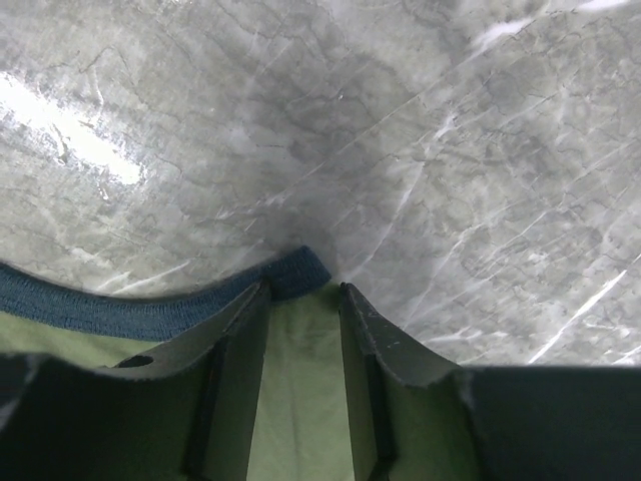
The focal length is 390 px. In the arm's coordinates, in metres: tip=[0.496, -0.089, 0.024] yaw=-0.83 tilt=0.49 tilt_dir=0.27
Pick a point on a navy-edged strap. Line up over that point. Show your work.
Navy-edged strap: at (154, 320)
Spot straight below the gripper: (299, 278)
Offset right in the image: about -0.057 m
Offset up in the image: about -0.012 m
Image right, in the arm's axes = (cos(yaw), sin(yaw)) = (cos(-0.83), sin(-0.83)) = (0.675, -0.738)
Image up, in the arm's axes = (-sin(yaw), cos(yaw)) = (0.738, 0.675)
Move = offset right * image right + offset up * image up = -0.057 * (0.675, -0.738) + (-0.012) * (0.738, 0.675) = (-0.047, 0.034) m
Target = tip + move = (0.496, -0.089) + (-0.047, 0.034) = (0.449, -0.055) m
Distance to move = sqrt((-0.047)^2 + 0.034^2) = 0.058 m
Lined up before the move (within 0.02 m)? 0.058 >= 0.02, so no
